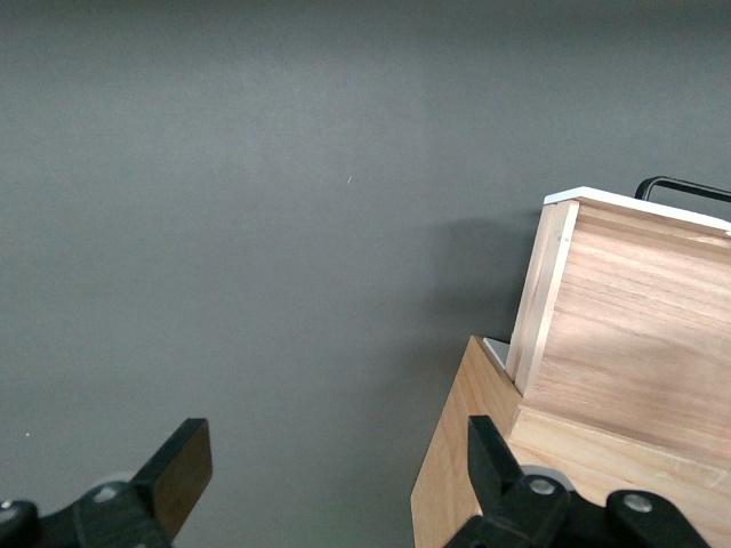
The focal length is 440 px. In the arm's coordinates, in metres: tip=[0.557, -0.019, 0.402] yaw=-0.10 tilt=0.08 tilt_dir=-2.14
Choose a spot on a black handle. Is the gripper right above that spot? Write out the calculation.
Black handle: pixel (689, 187)
Where the gripper would land: (373, 275)
Offset right in the image ~ 0.311 m
Offset up in the image ~ 0.100 m
Image right, in the arm's axes = (cos(yaw), sin(yaw)) = (cos(-0.10), sin(-0.10)) = (0.995, -0.100)
Image up, in the arm's axes = (-sin(yaw), cos(yaw)) = (0.100, 0.995)
Move = offset right * image right + offset up * image up = 0.311 * (0.995, -0.100) + 0.100 * (0.100, 0.995) = (0.319, 0.068) m
Goal = tip + move = (0.557, -0.019) + (0.319, 0.068) = (0.876, 0.049) m
Distance to move = sqrt(0.319**2 + 0.068**2) = 0.326 m
Lined up (within 0.02 m)? 0.326 >= 0.02, so no
